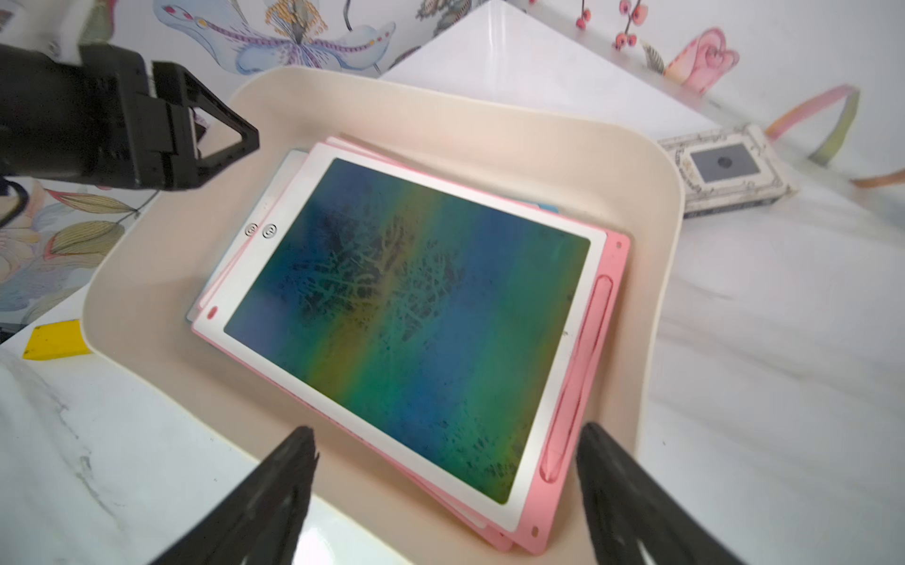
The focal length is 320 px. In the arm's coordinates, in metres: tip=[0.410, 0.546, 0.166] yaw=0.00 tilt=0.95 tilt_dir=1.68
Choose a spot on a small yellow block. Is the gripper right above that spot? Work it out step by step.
Small yellow block: pixel (70, 346)
Where the gripper would land: (471, 449)
Error right in the image ≈ -0.373 m
Error up in the image ≈ 0.076 m
Image right, in the arm's axes = (cos(yaw), sin(yaw)) = (cos(0.00), sin(0.00)) = (1.000, 0.000)
Image up, in the arm's axes = (-sin(yaw), cos(yaw)) = (0.000, 1.000)
Move = error right × image right + error up × image up = -0.373 × (1.000, 0.000) + 0.076 × (0.000, 1.000) = (-0.373, 0.076) m
Goal = tip + move = (0.410, 0.546) + (-0.373, 0.076) = (0.037, 0.622) m
Distance to move = √((-0.373)² + 0.076²) = 0.381 m
Lined up (within 0.02 m)? 0.381 ≥ 0.02, so no
